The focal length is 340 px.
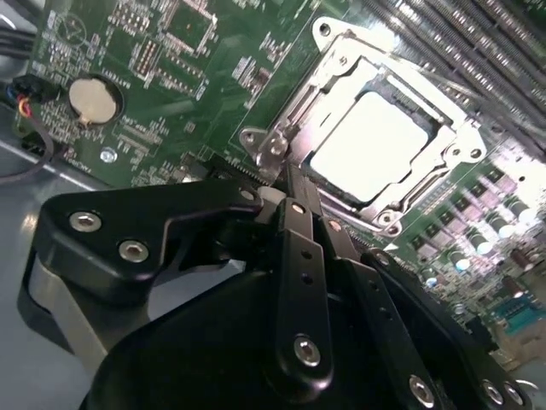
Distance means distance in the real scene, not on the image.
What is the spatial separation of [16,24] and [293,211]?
15.2cm

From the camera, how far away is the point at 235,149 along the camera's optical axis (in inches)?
6.55

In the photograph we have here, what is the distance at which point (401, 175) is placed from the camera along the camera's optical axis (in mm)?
166

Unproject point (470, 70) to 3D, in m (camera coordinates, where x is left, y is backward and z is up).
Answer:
(-0.086, -0.144, 0.057)

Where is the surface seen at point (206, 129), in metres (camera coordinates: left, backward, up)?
(0.031, -0.161, 0.035)

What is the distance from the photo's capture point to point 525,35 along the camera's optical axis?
0.136m

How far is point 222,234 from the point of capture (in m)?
0.107

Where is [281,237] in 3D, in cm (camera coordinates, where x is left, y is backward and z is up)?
(-0.3, -9.8, -1.0)

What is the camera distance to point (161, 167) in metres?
0.172

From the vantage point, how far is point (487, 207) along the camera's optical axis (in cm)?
17.5

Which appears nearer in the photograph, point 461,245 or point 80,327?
point 80,327

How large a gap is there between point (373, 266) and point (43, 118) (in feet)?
0.529

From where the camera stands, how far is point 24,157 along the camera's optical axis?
15.9 centimetres

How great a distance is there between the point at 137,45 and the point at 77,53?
0.088 feet

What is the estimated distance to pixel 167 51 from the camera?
14.3cm

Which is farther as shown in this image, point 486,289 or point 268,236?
point 486,289

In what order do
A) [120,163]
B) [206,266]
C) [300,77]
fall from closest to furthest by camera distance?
1. [206,266]
2. [300,77]
3. [120,163]

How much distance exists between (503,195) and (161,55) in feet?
0.600

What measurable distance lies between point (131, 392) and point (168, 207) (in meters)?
0.047

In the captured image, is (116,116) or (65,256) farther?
(116,116)

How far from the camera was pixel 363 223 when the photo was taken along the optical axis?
18.5 cm

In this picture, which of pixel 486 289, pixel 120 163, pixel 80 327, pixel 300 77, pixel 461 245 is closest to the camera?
pixel 80 327

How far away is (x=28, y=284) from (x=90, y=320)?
0.023 m
